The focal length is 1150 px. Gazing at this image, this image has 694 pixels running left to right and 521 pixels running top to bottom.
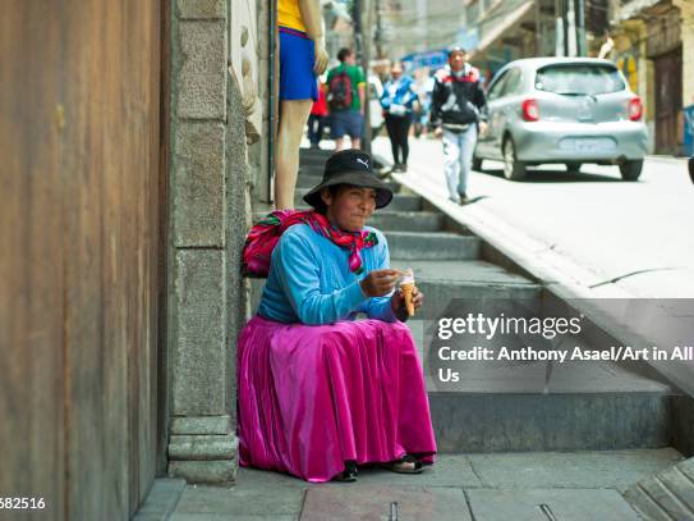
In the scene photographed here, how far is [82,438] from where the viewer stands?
9.30ft

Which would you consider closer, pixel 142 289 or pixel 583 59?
pixel 142 289

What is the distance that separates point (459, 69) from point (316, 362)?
8008 mm

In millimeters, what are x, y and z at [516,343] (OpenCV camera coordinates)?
(892, 436, 6042)

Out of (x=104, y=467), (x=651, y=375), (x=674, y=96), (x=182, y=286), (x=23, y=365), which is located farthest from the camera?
(x=674, y=96)

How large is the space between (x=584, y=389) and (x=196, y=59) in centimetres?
223

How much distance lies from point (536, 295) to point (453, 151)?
4552 mm

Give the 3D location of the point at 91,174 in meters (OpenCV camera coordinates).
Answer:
(-0.63, -0.21, 2.86)

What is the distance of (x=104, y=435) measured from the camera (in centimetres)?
309

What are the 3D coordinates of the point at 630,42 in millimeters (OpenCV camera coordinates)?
(6601, -5055, 26764)

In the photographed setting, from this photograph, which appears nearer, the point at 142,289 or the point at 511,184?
the point at 142,289

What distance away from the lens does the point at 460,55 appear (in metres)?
11.9

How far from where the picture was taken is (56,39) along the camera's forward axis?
253cm

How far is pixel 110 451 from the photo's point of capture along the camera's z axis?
3.19 meters

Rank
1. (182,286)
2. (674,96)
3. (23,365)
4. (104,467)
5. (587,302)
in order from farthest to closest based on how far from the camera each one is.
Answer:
1. (674,96)
2. (587,302)
3. (182,286)
4. (104,467)
5. (23,365)

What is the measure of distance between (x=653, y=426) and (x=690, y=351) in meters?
0.62

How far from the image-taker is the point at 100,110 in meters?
2.95

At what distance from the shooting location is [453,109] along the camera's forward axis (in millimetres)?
11643

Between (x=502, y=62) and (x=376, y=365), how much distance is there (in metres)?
39.3

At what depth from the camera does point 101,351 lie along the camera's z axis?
301 cm

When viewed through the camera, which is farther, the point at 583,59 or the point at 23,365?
the point at 583,59

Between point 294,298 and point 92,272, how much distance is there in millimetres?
1697

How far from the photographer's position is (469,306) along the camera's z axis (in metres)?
6.78
